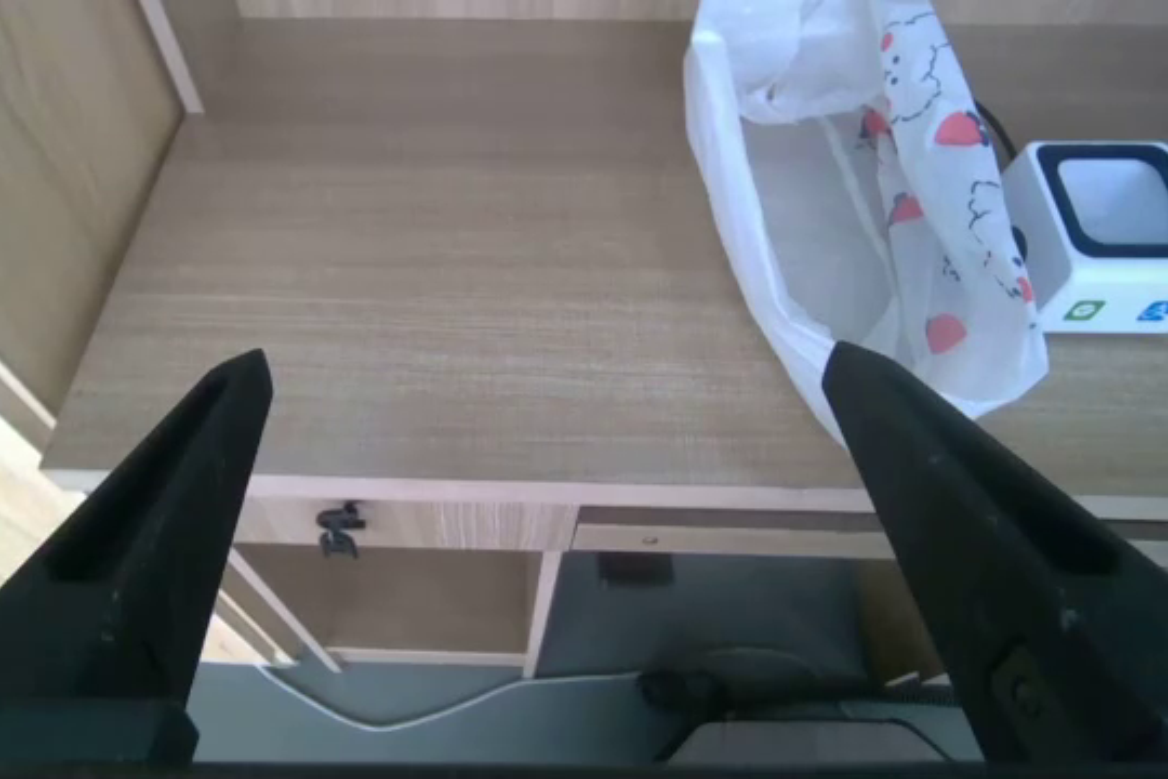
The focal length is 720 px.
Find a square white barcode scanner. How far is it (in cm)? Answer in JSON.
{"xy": [1086, 187], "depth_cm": 46.0}
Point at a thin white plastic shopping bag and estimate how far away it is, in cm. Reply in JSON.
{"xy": [840, 143], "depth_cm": 56.5}
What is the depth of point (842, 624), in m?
1.10
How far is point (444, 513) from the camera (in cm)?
48.6
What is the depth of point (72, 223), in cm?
47.1
